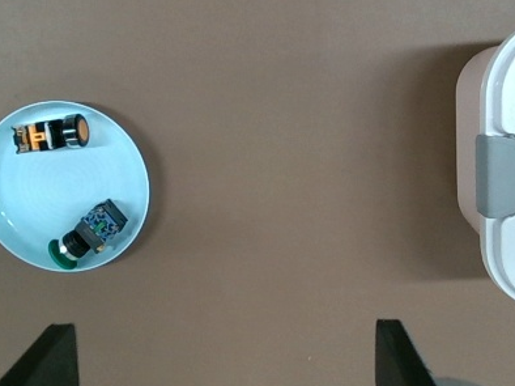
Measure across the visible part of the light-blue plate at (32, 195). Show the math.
Actual size ≈ 18.4 cm
Opposite edges: (3, 245), (120, 128)
Size in pixels = sqrt((120 - 3)^2 + (245 - 128)^2) = 165 px
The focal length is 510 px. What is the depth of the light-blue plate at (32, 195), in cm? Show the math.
Depth = focal length * actual size / size in pixels = 510 * 18.4 / 165 = 56.9 cm
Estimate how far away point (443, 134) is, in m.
0.531
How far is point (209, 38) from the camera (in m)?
0.519
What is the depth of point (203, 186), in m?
0.545
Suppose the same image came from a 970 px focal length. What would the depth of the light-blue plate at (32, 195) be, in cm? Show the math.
Depth = focal length * actual size / size in pixels = 970 * 18.4 / 165 = 108.2 cm
